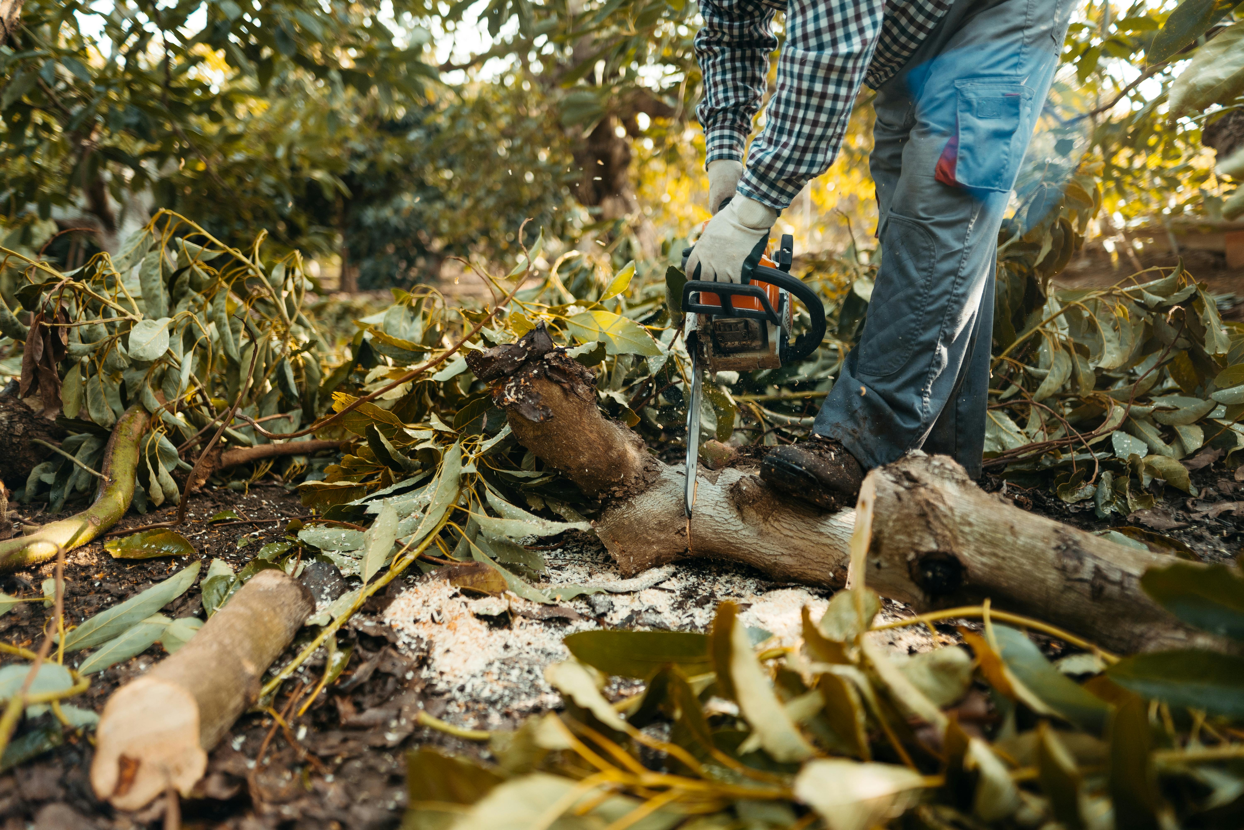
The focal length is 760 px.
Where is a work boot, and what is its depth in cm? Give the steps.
Location: (815, 472)
Opposite edges: (760, 462), (862, 480)
Size in pixels = sqrt((862 - 760)**2 + (480 - 462)**2) = 104 px
True size ~ 17.7 cm
Depth = focal length * true size / size in pixels = 760 * 17.7 / 104 = 129.3 cm
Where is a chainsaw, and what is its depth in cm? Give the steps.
Location: (744, 331)
Opposite edges: (687, 515), (794, 242)
Size in pixels = sqrt((794 - 687)**2 + (515 - 242)**2) = 293 px
True size ~ 56.5 cm
Depth = focal length * true size / size in pixels = 760 * 56.5 / 293 = 146.6 cm
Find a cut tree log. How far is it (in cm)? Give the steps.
Location: (810, 540)
Opposite edges: (480, 378), (1214, 640)
Size in pixels = sqrt((1214 - 480)**2 + (640 - 378)**2) = 779 px
True size ~ 128.4 cm
Depth = focal length * true size / size in pixels = 760 * 128.4 / 779 = 125.3 cm
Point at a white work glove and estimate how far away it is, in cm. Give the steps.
Location: (731, 240)
Opposite edges: (695, 279), (765, 204)
Size in pixels = sqrt((765 - 695)**2 + (279 - 204)**2) = 103 px
True size ~ 19.1 cm
Depth = focal length * true size / size in pixels = 760 * 19.1 / 103 = 140.9 cm
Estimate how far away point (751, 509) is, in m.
1.344
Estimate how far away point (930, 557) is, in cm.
101.0
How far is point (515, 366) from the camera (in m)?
1.284
